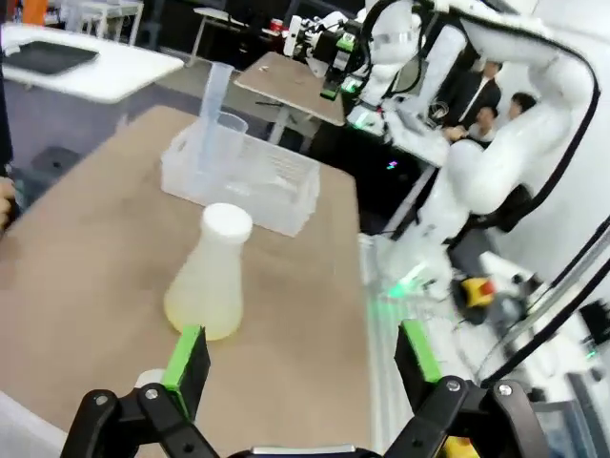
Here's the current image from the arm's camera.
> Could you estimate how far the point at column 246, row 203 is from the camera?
approx. 23.4 inches
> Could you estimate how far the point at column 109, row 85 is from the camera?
approx. 33.6 inches
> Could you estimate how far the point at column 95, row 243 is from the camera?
approx. 17.8 inches
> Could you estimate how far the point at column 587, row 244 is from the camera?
approx. 40.9 inches
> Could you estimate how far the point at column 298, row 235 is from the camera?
approx. 25.9 inches
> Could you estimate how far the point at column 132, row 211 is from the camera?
approx. 20.9 inches
